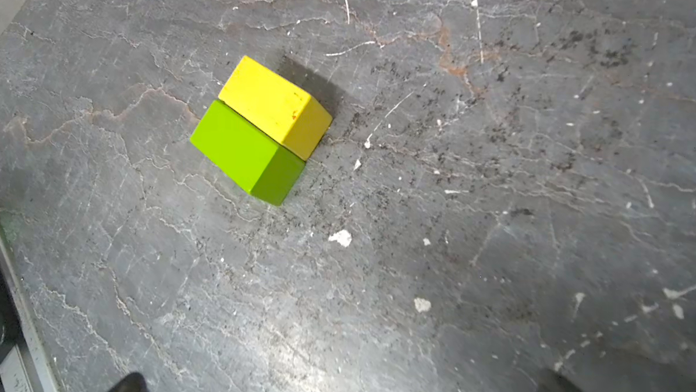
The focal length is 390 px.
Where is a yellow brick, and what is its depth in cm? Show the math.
Location: (267, 99)
Edge pixels: (232, 74), (321, 137)
Apparent span = √((321 − 232)² + (137 − 74)²) = 109 px
True span ≈ 6.4 cm
Distance from the camera = focal length × true span / apparent span = 390 × 6.4 / 109 = 22.9 cm
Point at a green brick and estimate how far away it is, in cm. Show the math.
Location: (260, 165)
Edge pixels: (199, 121), (291, 187)
Apparent span = √((291 − 199)² + (187 − 121)²) = 113 px
True span ≈ 6.5 cm
Distance from the camera = focal length × true span / apparent span = 390 × 6.5 / 113 = 22.4 cm
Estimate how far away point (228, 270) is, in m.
0.230
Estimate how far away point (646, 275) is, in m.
0.153
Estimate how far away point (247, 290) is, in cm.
22.1
